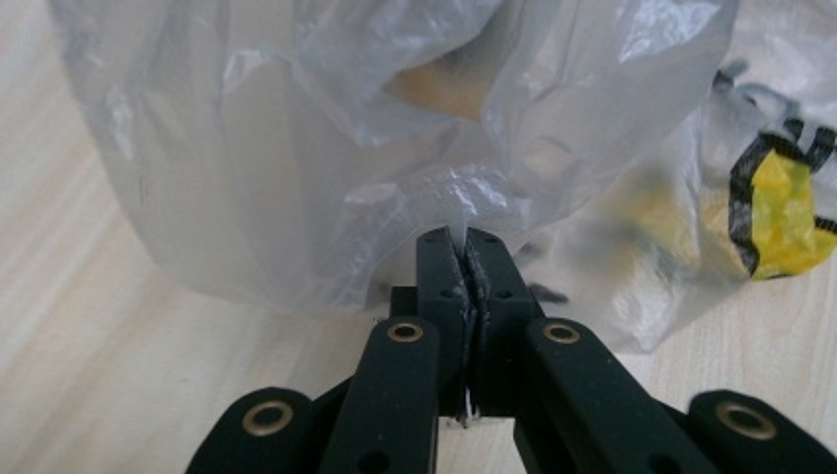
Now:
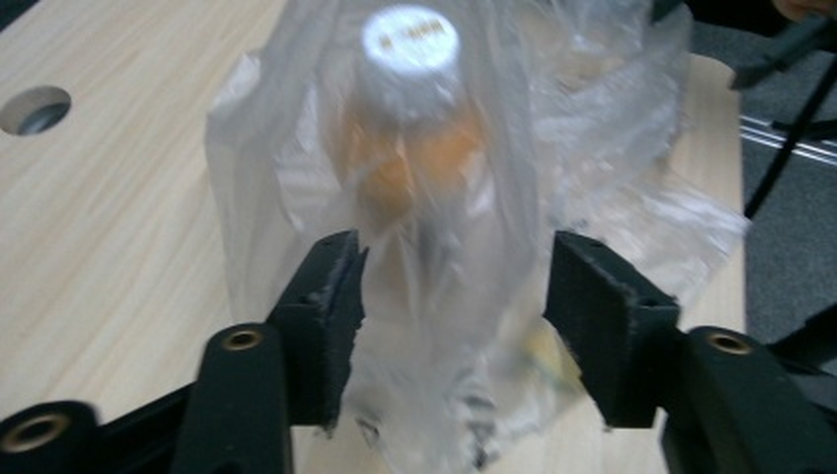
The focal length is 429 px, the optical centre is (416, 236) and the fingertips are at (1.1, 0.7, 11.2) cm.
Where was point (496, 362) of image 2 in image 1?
[574, 242]
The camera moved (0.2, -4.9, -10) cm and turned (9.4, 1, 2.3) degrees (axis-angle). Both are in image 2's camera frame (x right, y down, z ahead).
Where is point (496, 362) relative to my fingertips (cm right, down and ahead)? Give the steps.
Match in image 1: (574, 242)
Lens distortion: small
With the camera's turn undone = (574, 242) rotated by (-9.4, -1, -2.3) degrees = (569, 307)
Shift in x = 569 − 496 = 73 px
Pixels from centre = 569 − 416 = 153 px
Depth = (focal length × move right − pixels from centre × move ahead) ÷ shift = (429 × 0.2 − 153 × (-10)) ÷ 73 = (85.8 − (-1530)) ÷ 73 = 1615.8 ÷ 73 = 22.1 cm
Right of the camera = (x − centre x) × depth ÷ focal length = (496 − 416) × 22.1 ÷ 429 = 4.1 cm
Down from the camera = (y − centre y) × depth ÷ focal length = (362 − 236) × 22.1 ÷ 429 = 6.5 cm
From the fingertips = (right, down, depth) − fingertips = (4.1, 6.5, 22.1) − (1.1, 0.7, 11.2) = (3.0, 5.8, 10.9) cm
Would the fingertips close on that exact spot? no
